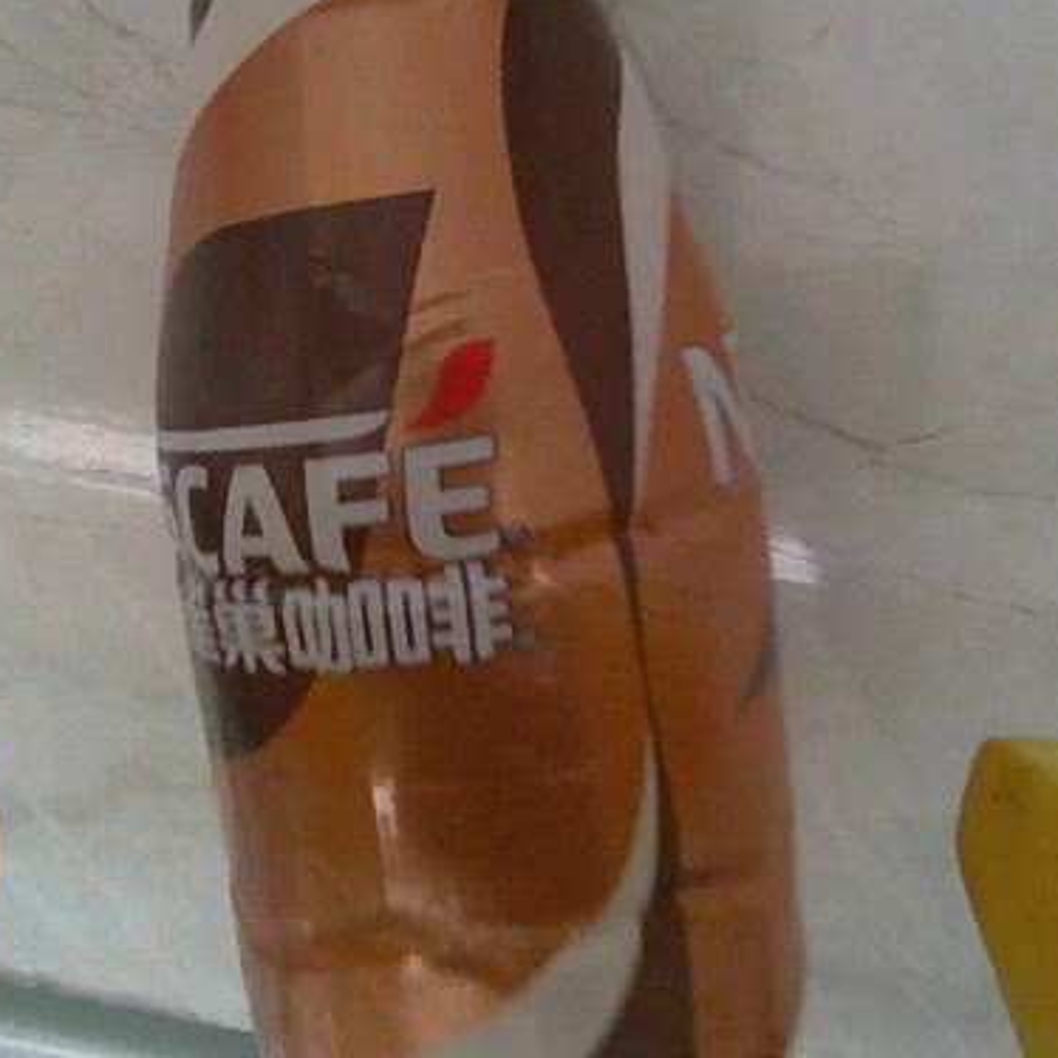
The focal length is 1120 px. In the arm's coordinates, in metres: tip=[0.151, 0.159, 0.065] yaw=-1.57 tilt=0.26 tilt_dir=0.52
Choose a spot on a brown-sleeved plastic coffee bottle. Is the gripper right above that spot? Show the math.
Brown-sleeved plastic coffee bottle: pixel (414, 496)
Spot straight below the gripper: (471, 802)
Gap right in the image ≈ -0.004 m
Gap up in the image ≈ 0.027 m
Image right, in the arm's axes = (cos(yaw), sin(yaw)) = (cos(-1.57), sin(-1.57)) = (0.001, -1.000)
Image up, in the arm's axes = (-sin(yaw), cos(yaw)) = (1.000, 0.001)
Move = gap right × image right + gap up × image up = -0.004 × (0.001, -1.000) + 0.027 × (1.000, 0.001) = (0.027, 0.004) m
New position = tip + move = (0.151, 0.159) + (0.027, 0.004) = (0.178, 0.163) m
Distance to move = √(0.027² + 0.004²) = 0.027 m
Lined up (within 0.02 m)? 0.027 ≥ 0.02, so no
